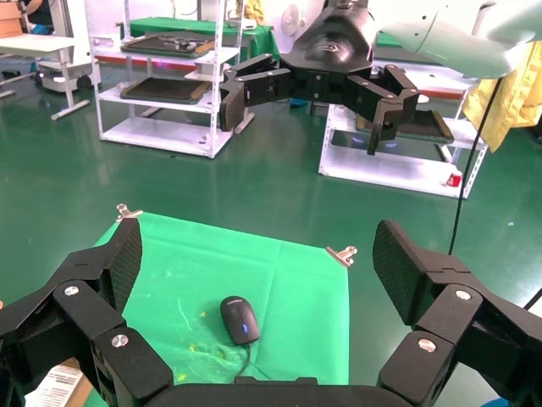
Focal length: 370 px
Q: Report the depth value at the mouse at pixel (240, 319). Answer in centimeters.
A: The picture puts the mouse at pixel (240, 319) at a depth of 66 cm.
Q: Distance of the surface at (235, 292) from camera < 100 cm? (Y/N)
A: Y
Q: Which of the surface at (15, 289) or the surface at (16, 165) is the shorter distance from the camera?
A: Looking at the surface at (15, 289) and the surface at (16, 165), the camera sits closer to the surface at (15, 289).
Q: So is the surface at (142, 175) further from the camera than 400 cm, would you say? (Y/N)
A: N
Q: Judging from the image, how far is the mouse at pixel (240, 319) from the surface at (15, 289)? Answer in centimeters.
A: From the mouse at pixel (240, 319) to the surface at (15, 289) it is 131 cm.
Q: How far back from the lens is the surface at (113, 205)? Answer in centimeters.
A: From the viewpoint of this photo, the surface at (113, 205) is 199 cm away.
